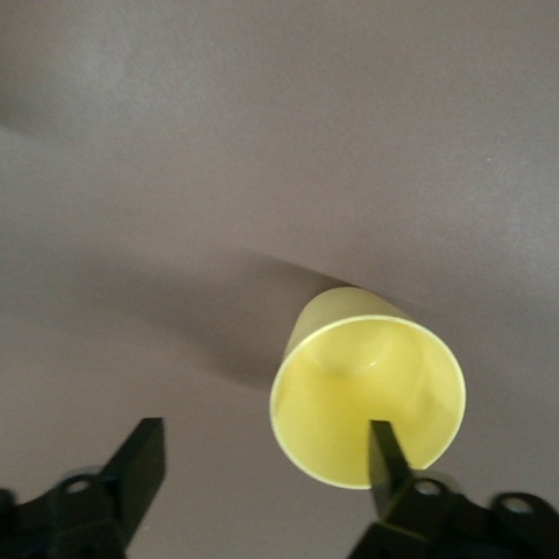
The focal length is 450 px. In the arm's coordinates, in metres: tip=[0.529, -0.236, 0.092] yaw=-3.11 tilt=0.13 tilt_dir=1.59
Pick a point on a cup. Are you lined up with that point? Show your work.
Cup: at (366, 384)
Spot straight below the gripper: (275, 355)
Offset right in the picture ~ 0.050 m
Offset up in the picture ~ -0.014 m
Picture right, in the arm's axes = (cos(yaw), sin(yaw)) = (cos(-3.11), sin(-3.11)) = (-1.000, -0.032)
Picture up, in the arm's axes = (-sin(yaw), cos(yaw)) = (0.032, -1.000)
Move = offset right * picture right + offset up * picture up = 0.050 * (-1.000, -0.032) + (-0.014) * (0.032, -1.000) = (-0.050, 0.012) m
Goal = tip + move = (0.529, -0.236) + (-0.050, 0.012) = (0.479, -0.224) m
Length of the move = sqrt((-0.050)**2 + 0.012**2) = 0.051 m
Lined up (within 0.02 m)? 0.051 >= 0.02, so no
